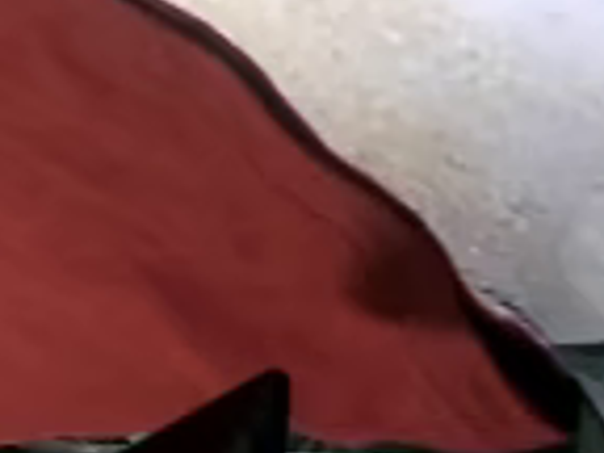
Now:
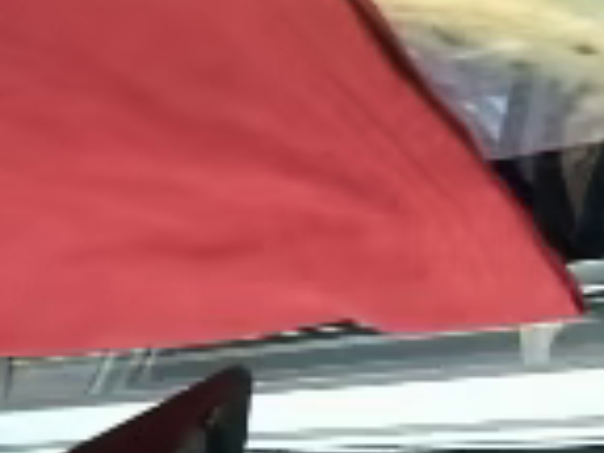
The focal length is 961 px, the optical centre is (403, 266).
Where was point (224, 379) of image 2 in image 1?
on the gripper
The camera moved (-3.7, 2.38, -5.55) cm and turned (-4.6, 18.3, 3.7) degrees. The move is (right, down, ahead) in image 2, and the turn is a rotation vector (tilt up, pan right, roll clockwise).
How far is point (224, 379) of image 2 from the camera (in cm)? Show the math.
In image 1: it moves with the camera, so can't triangulate
Depth by eye ~ 15.7 cm
